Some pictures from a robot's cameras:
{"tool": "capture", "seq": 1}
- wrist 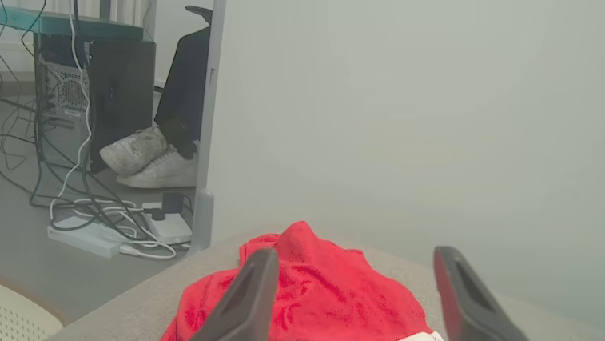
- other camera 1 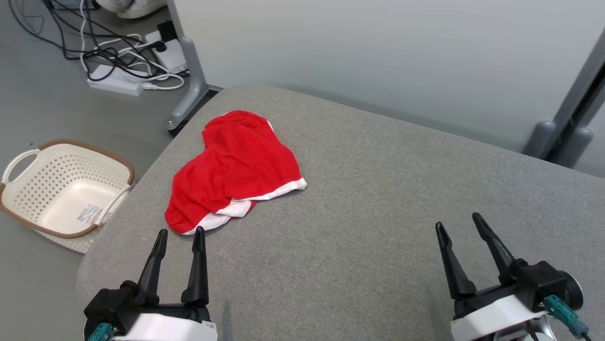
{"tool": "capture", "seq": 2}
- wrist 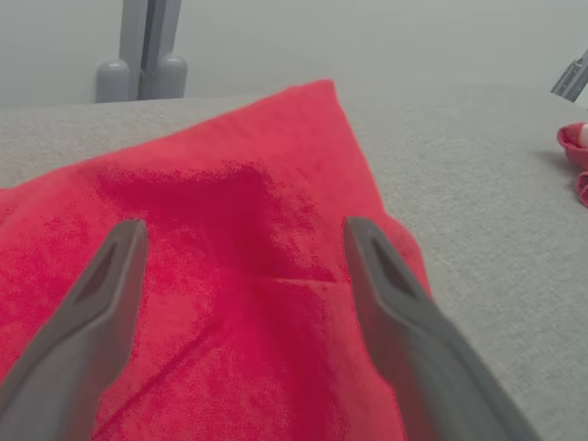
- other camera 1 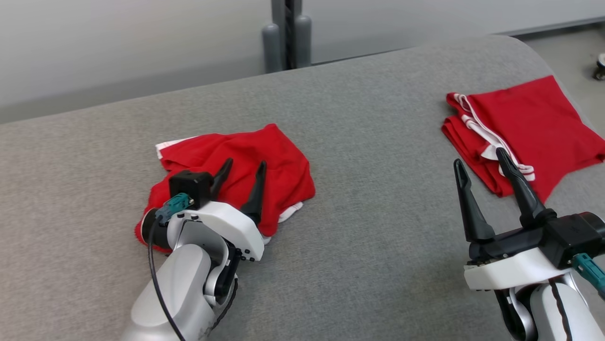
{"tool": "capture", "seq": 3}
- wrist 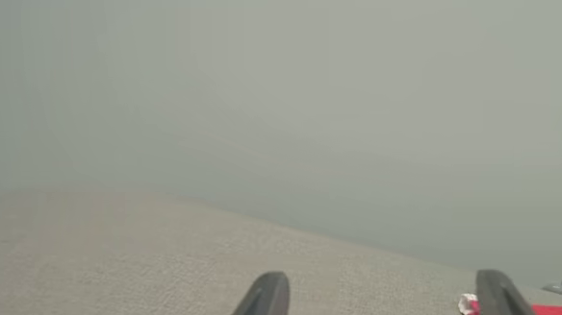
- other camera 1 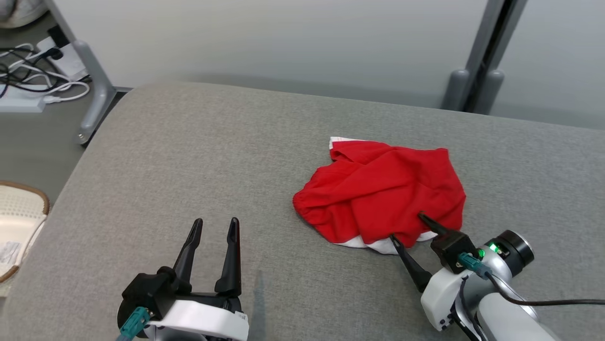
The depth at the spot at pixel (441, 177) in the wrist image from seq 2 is 31.6 centimeters.
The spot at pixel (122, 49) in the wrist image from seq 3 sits 72.3 centimeters from the camera.
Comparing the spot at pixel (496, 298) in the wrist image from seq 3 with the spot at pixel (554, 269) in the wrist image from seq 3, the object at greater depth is the spot at pixel (554, 269) in the wrist image from seq 3.
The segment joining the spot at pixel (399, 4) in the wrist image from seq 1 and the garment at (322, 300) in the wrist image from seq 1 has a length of 57.8 centimeters.
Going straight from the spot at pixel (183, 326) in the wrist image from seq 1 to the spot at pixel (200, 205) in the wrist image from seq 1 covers 71.8 centimeters.
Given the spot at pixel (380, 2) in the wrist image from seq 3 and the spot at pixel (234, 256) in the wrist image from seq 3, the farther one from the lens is the spot at pixel (380, 2) in the wrist image from seq 3.
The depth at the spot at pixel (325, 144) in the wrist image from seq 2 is 13.2 centimeters.
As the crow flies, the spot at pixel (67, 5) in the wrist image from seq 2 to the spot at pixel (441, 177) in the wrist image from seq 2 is 40.1 centimeters.
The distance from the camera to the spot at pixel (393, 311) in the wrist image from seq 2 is 8.2 centimeters.
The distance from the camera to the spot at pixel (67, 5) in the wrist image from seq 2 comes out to 47.1 centimeters.
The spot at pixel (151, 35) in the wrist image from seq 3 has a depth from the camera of 70.8 centimeters.
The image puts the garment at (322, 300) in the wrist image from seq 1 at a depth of 31.0 centimeters.
